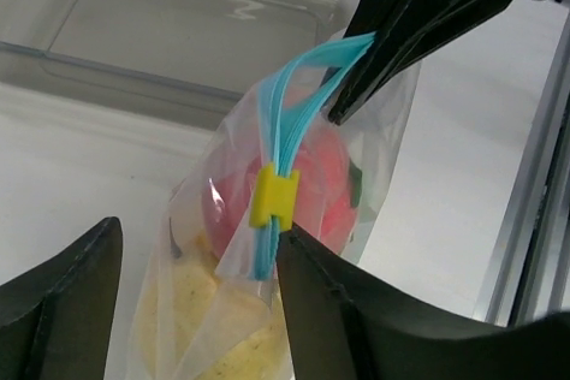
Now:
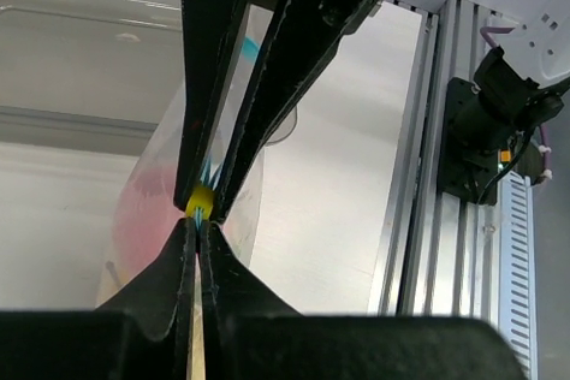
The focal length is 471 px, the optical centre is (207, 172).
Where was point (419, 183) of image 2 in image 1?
[544, 204]
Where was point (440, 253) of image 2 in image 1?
[568, 286]
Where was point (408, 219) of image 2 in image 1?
[527, 242]
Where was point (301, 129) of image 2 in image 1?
[405, 123]
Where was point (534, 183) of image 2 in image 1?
out of view
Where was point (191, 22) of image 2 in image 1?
moved
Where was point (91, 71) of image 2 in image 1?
[179, 39]
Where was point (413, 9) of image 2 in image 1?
[558, 1]
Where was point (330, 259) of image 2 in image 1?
[424, 275]
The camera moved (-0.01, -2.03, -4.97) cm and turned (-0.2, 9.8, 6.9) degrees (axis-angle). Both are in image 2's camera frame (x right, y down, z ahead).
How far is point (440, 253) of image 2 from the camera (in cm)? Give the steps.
Same point in image 1: (568, 286)
Lens distortion: too large to triangulate
Estimated depth ≈ 50.7 cm
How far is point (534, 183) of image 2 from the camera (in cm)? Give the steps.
Same point in image 1: out of view, so can't triangulate
Estimated depth ≈ 58.5 cm
